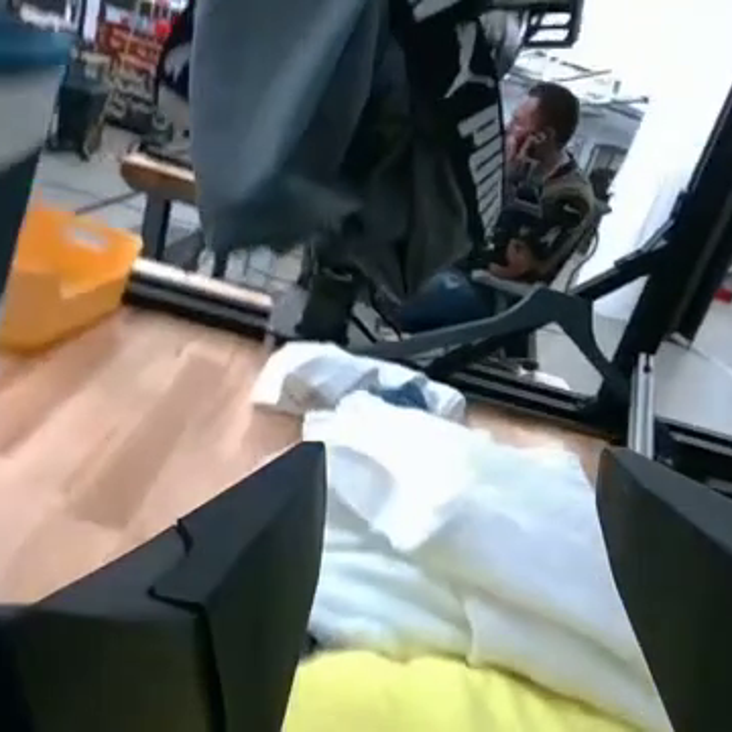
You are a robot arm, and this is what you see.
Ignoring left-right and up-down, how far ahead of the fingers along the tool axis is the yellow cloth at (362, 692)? 10.6 centimeters
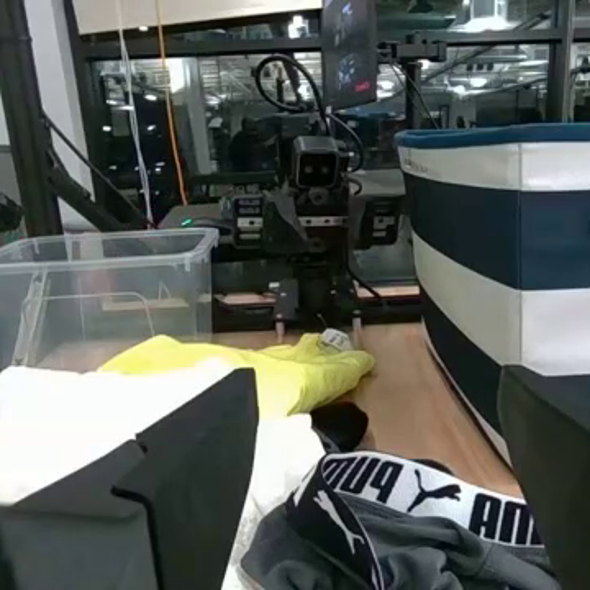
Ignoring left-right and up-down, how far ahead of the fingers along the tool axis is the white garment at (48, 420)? 16.9 centimeters
